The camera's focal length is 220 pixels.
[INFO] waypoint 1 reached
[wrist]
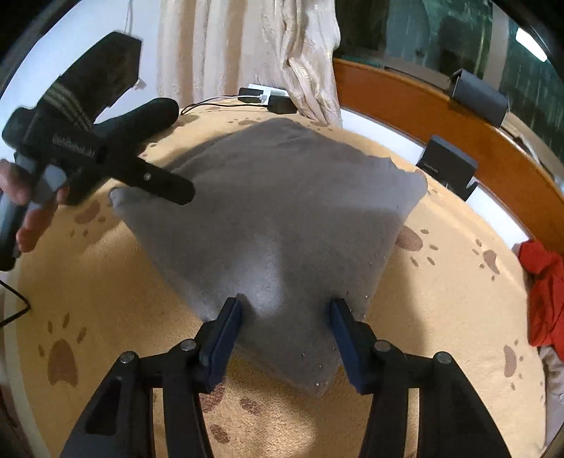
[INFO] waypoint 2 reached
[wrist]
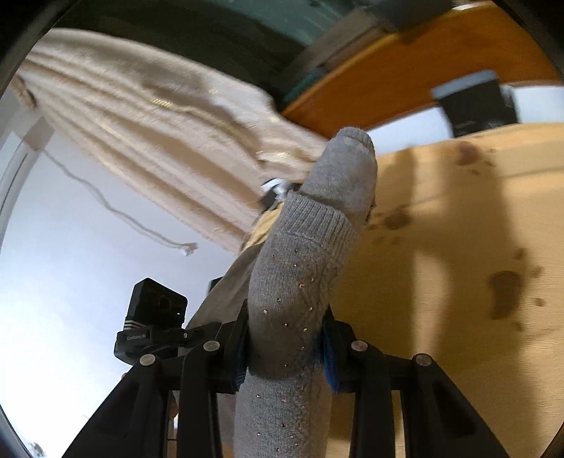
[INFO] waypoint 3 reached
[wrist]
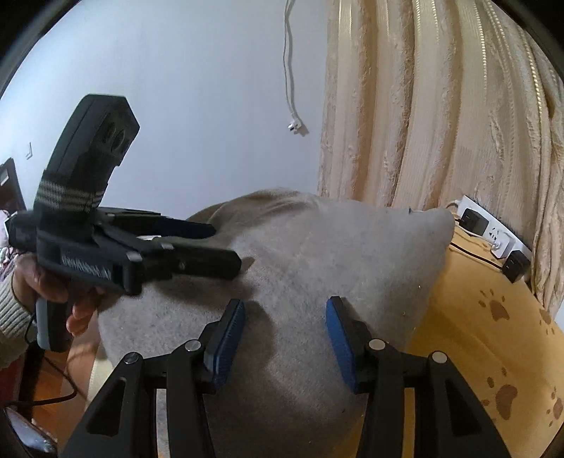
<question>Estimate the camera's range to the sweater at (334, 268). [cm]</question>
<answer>14.3cm.</answer>
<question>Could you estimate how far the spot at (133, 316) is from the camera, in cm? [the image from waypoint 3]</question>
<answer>11.4cm.</answer>
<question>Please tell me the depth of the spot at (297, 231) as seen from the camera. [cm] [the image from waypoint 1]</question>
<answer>13.3cm.</answer>
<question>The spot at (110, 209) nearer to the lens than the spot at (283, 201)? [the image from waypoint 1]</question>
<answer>Nope.</answer>
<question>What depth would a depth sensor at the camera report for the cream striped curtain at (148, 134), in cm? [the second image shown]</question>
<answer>48.5cm.</answer>
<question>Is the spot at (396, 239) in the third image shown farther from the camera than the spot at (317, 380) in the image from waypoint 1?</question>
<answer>Yep.</answer>
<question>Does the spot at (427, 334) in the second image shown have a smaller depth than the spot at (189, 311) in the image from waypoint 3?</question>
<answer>Nope.</answer>
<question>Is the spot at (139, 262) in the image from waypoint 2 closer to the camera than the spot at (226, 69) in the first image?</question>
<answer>Nope.</answer>
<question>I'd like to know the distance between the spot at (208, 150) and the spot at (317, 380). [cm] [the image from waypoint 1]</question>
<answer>22.2cm.</answer>
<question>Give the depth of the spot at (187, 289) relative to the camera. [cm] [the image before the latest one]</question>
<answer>107.2cm.</answer>
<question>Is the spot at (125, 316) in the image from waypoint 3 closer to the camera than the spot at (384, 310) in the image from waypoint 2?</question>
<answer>Yep.</answer>
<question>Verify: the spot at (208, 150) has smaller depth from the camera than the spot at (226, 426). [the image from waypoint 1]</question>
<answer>Nope.</answer>
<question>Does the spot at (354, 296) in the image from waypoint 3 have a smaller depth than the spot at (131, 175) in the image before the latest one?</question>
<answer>Yep.</answer>
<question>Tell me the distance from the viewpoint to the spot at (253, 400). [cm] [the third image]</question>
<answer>7.9cm.</answer>
